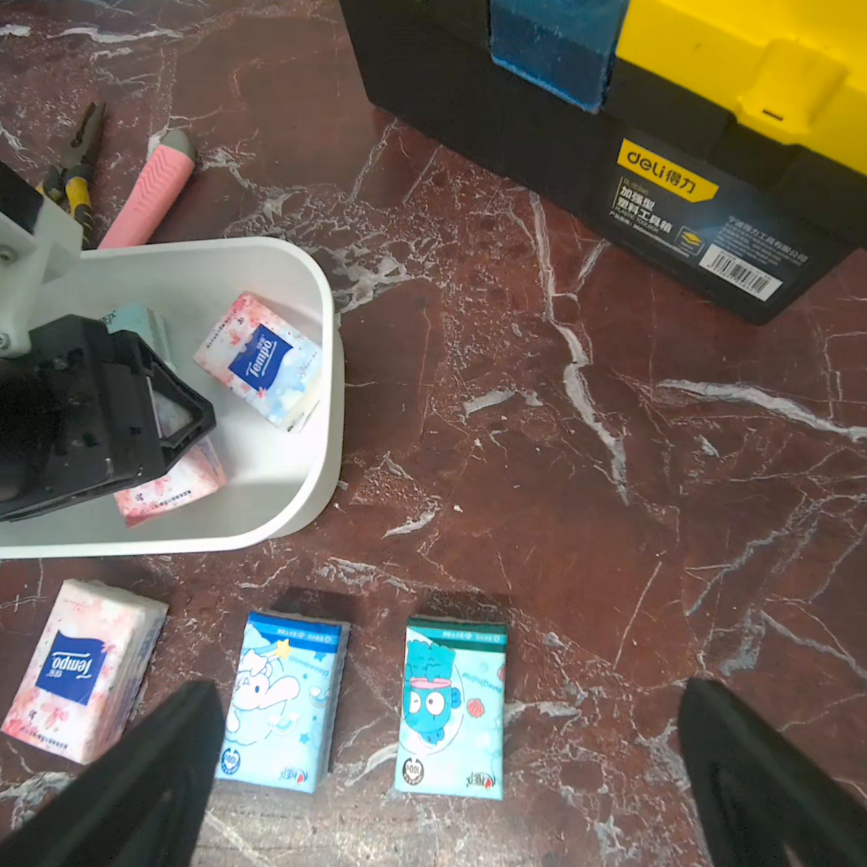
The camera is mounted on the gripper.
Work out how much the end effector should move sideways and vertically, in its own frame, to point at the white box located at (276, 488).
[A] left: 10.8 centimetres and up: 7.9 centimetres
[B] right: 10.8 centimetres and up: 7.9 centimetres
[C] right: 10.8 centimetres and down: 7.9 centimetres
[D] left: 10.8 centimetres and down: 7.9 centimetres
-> D
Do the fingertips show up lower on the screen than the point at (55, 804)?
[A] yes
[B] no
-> B
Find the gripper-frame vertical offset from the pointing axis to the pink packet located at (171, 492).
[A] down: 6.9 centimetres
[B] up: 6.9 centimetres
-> A
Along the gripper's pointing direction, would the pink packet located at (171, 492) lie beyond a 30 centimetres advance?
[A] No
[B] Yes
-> A
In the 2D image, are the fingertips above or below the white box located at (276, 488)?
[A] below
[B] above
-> A
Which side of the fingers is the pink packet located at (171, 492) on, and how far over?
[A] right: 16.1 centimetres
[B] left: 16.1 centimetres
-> B
